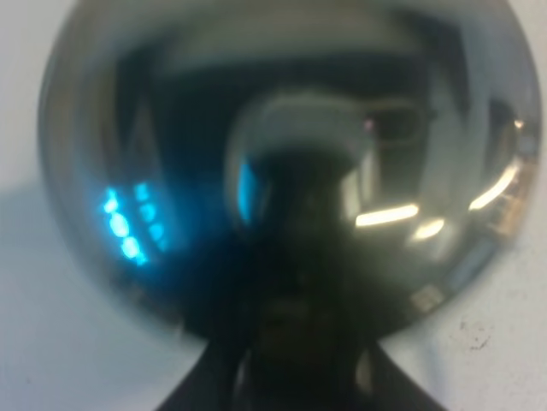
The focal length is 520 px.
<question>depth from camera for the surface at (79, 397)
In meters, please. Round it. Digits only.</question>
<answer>0.16</answer>
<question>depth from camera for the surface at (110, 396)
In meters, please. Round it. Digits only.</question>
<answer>0.16</answer>
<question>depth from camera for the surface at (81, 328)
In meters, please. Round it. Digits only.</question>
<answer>0.16</answer>
